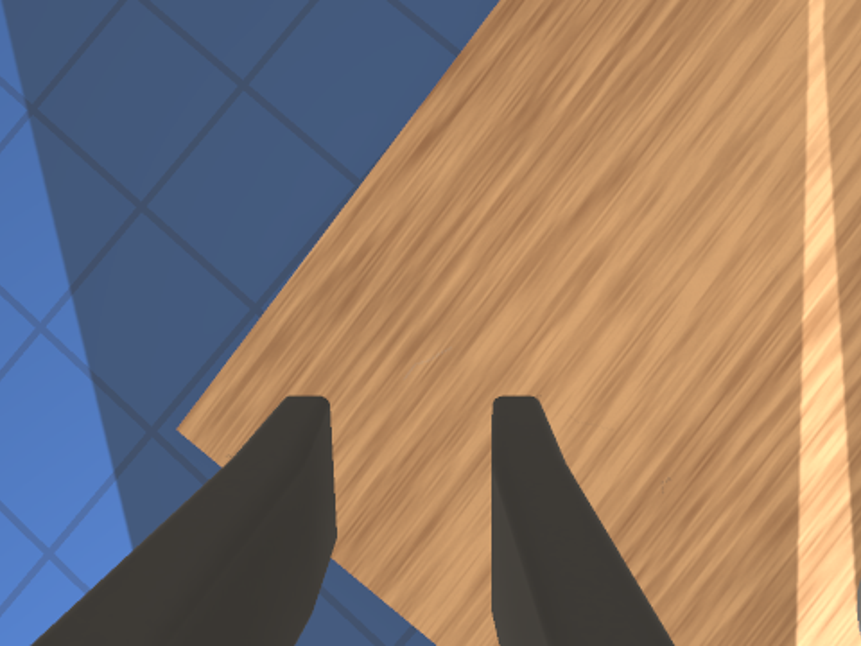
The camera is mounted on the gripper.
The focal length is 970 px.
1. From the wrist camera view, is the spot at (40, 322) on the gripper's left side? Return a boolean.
true
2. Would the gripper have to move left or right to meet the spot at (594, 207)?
right
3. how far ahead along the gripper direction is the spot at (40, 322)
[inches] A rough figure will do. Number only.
7
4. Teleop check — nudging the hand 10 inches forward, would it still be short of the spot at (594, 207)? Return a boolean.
false
